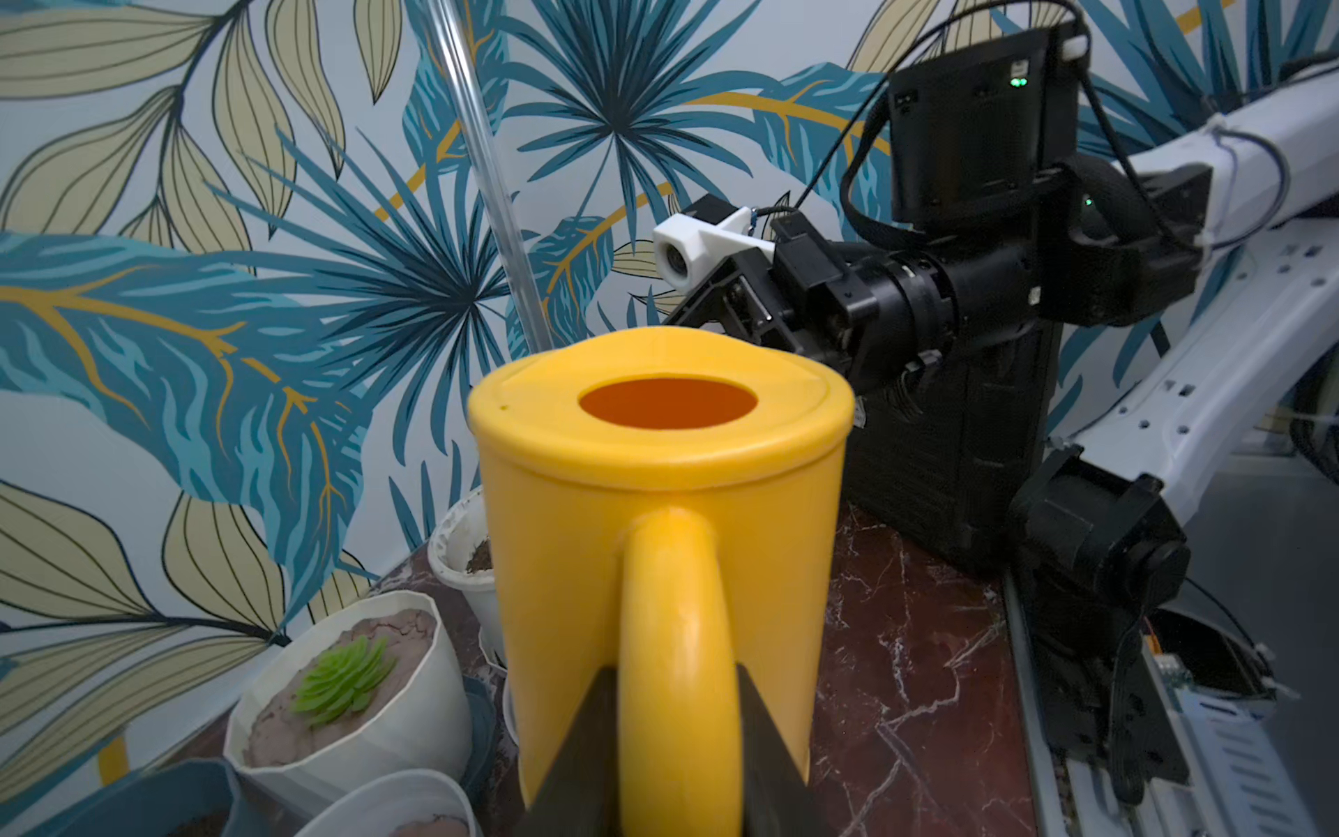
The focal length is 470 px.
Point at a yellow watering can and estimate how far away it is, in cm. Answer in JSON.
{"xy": [662, 448], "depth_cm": 8.1}
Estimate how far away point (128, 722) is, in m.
0.454
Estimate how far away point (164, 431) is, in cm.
47.5
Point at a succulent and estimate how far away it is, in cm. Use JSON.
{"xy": [337, 690], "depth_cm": 32.8}
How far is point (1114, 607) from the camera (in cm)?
32.3
